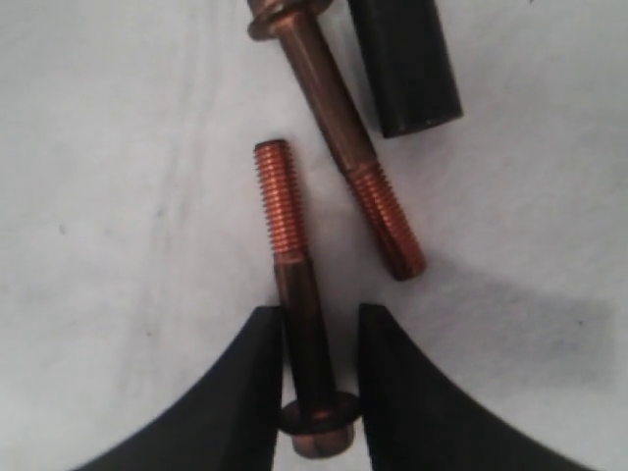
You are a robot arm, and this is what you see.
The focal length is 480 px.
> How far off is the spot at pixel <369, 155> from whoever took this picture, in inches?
Seen from the camera, the spot at pixel <369, 155> lies at a depth of 4.1 in.
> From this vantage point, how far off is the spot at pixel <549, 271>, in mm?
The distance between the lens and the spot at pixel <549, 271> is 117 mm.
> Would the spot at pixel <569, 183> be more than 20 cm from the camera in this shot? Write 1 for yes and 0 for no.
0
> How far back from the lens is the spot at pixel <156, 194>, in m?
Along the camera's viewing axis, the spot at pixel <156, 194> is 0.127 m out.
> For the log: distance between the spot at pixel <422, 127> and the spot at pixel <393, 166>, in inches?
distance from the spot at pixel <422, 127> to the spot at pixel <393, 166> is roughly 0.7 in
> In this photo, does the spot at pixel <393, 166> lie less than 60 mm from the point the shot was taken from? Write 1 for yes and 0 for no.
0
